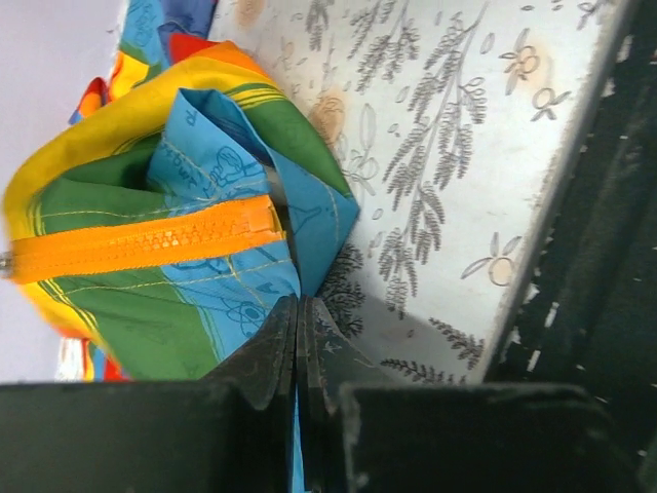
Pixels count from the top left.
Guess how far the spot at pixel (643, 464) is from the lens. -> 10.3 cm
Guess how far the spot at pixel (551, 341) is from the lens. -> 12.2 cm
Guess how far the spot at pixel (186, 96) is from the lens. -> 17.4 cm
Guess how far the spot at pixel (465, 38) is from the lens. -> 15.5 cm
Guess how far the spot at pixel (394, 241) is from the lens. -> 17.0 cm
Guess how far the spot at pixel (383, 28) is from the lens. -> 18.8 cm
